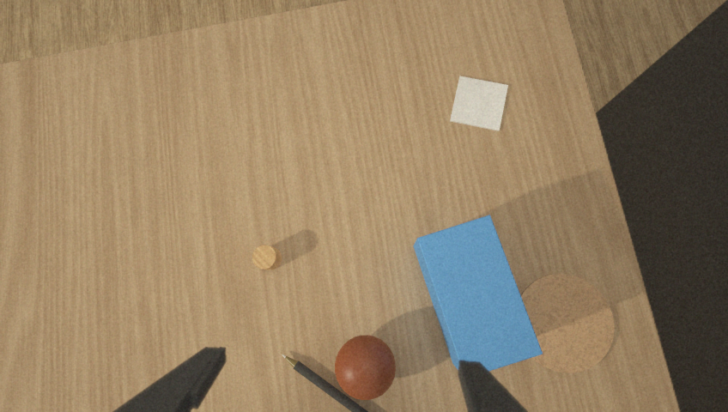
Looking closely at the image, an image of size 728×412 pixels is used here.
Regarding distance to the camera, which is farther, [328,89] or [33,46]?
[33,46]

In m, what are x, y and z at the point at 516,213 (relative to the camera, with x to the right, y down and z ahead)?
(0.158, 0.008, 0.447)

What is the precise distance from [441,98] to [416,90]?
29mm

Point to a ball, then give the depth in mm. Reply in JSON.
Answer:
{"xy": [365, 367], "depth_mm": 373}

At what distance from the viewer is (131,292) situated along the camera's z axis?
45.6 cm

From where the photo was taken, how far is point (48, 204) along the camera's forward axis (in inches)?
18.94

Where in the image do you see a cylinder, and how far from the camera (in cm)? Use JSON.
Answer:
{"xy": [267, 257], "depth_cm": 42.9}

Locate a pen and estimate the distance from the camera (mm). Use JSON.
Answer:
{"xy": [324, 385], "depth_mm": 418}

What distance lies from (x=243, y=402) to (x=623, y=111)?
0.977 meters

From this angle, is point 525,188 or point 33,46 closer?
point 525,188

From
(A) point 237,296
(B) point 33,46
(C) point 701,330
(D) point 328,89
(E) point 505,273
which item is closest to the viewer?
(E) point 505,273

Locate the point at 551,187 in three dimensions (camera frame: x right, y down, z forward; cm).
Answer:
(19.6, -1.9, 44.9)

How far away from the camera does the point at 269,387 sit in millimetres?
429

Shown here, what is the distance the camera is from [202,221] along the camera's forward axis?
0.466 meters

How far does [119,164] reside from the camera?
19.09 inches

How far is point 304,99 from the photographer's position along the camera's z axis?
48.6cm

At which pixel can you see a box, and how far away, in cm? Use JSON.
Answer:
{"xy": [476, 295], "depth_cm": 36.3}

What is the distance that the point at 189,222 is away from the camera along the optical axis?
46.7 centimetres

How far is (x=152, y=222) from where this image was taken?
0.470 metres

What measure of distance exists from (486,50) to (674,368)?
88.6 centimetres

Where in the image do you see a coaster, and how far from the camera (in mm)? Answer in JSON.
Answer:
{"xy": [568, 322], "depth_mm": 419}

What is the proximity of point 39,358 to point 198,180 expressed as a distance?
9.64 inches

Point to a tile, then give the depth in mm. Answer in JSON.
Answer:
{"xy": [479, 103], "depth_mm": 469}
